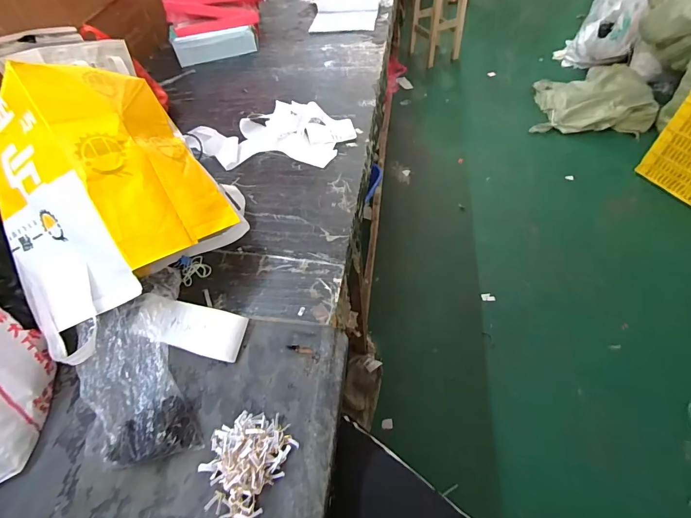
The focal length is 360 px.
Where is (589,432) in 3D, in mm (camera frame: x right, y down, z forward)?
(785, 560, 1144)

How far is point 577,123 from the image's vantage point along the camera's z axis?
1.943m

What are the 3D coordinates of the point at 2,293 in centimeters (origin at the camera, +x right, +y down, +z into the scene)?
(-70.6, 7.0, 73.1)

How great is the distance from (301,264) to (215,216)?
179 millimetres

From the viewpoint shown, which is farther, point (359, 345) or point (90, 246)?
point (359, 345)

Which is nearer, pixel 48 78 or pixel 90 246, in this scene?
pixel 48 78

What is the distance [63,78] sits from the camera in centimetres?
49.4

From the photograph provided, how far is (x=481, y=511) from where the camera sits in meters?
1.018

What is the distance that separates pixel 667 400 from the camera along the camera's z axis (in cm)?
120.5

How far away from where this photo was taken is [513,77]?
2308mm

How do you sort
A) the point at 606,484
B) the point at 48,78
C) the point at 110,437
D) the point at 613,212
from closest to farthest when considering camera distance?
the point at 48,78 → the point at 110,437 → the point at 606,484 → the point at 613,212

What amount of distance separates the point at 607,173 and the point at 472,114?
825mm

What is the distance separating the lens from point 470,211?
1.696 m

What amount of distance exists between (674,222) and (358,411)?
1.550m

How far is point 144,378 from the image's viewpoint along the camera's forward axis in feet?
1.787

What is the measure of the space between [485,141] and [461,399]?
148.7cm

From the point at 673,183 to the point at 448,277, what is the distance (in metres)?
1.241

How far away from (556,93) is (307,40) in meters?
1.596

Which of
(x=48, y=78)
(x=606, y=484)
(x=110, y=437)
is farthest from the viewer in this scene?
(x=606, y=484)

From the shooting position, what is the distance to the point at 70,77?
1.646 ft

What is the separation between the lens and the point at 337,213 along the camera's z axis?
0.759 m

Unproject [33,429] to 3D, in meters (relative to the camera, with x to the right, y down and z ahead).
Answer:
(-0.500, 0.273, 0.569)

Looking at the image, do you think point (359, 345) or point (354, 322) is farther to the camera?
point (359, 345)
